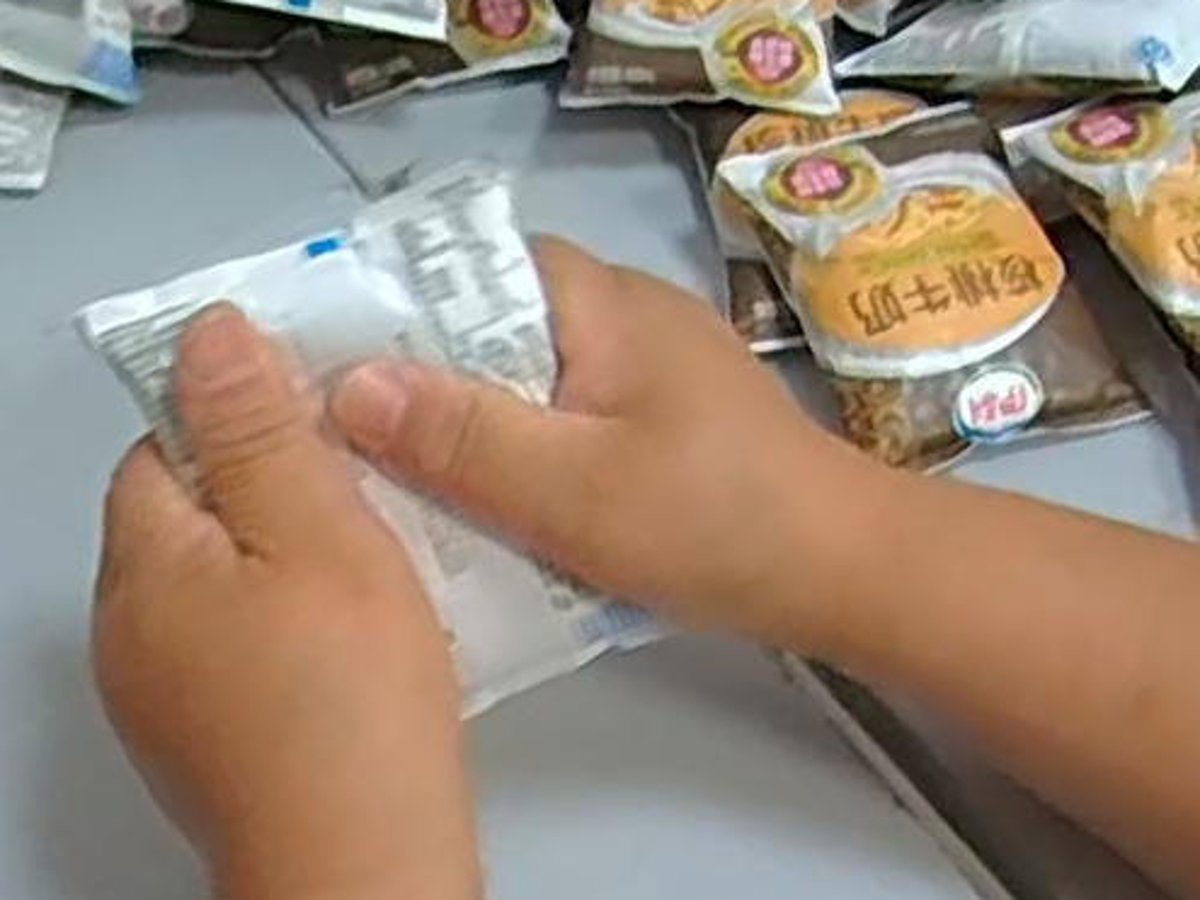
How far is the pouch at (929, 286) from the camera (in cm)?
50.9
